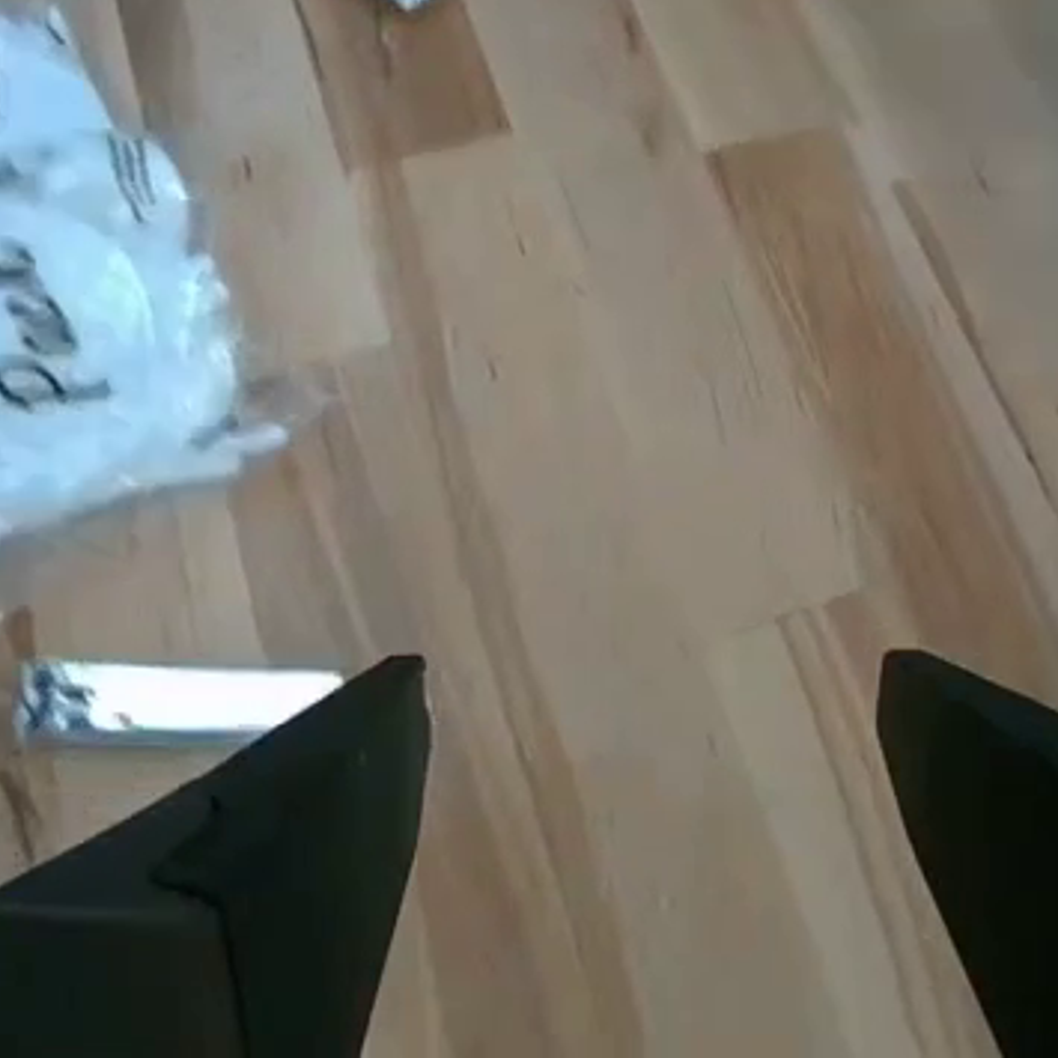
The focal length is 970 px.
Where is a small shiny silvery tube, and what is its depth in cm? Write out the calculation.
Position in the image: (93, 701)
Edges: (177, 744), (179, 669)
Span in pixels = √((179 - 177)² + (744 - 669)²) = 75 px
True span ≈ 1.5 cm
Depth = focal length · true span / span in pixels = 970 · 1.5 / 75 = 19.4 cm
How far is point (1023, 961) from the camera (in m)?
0.079
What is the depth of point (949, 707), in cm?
9.0
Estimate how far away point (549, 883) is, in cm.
18.7
